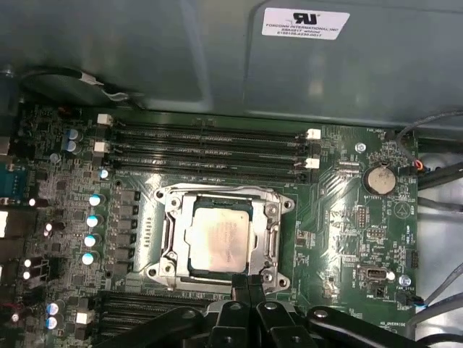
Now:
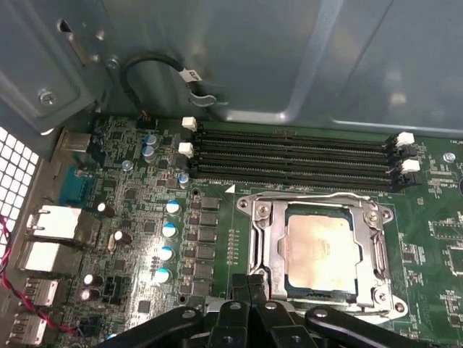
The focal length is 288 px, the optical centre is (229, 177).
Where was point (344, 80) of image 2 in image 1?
[242, 87]
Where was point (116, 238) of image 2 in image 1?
[48, 229]
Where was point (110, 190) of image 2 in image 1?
[42, 182]
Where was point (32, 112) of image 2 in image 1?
out of view
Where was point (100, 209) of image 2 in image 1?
[31, 204]
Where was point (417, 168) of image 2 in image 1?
[317, 166]
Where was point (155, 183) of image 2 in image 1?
[82, 175]
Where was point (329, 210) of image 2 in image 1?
[234, 202]
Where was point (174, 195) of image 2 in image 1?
[99, 186]
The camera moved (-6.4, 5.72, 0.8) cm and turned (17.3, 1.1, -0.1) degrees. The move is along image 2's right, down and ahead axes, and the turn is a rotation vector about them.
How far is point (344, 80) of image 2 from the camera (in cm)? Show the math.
Same point in image 1: (242, 87)
Lens distortion: small
Without the rotation = (242, 87) rotated by (-17.3, -1.1, 0.1) degrees = (236, 177)
Disparity in x = 236 - 344 = -108 px
Pixels from centre = 236 - 229 = 7 px
Depth = (focal length · move right - pixels from centre · move ahead) / disparity = (288 · (-6.4) - 7 · 0.8) / (-108) = (-1843.2 - 5.6) / (-108) = -1848.8 / (-108) = 17.1 cm
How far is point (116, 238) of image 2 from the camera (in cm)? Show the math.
Same point in image 1: (48, 229)
Lens distortion: small
Without the rotation = (48, 229) rotated by (-17.3, -1.1, 0.1) degrees = (19, 328)
Disparity in x = 19 - 116 = -97 px
Pixels from centre = 19 - 229 = -210 px
Depth = (focal length · move right - pixels from centre · move ahead) / disparity = (288 · (-6.4) - (-210) · 0.8) / (-97) = (-1843.2 - (-168)) / (-97) = -1675.2 / (-97) = 17.3 cm
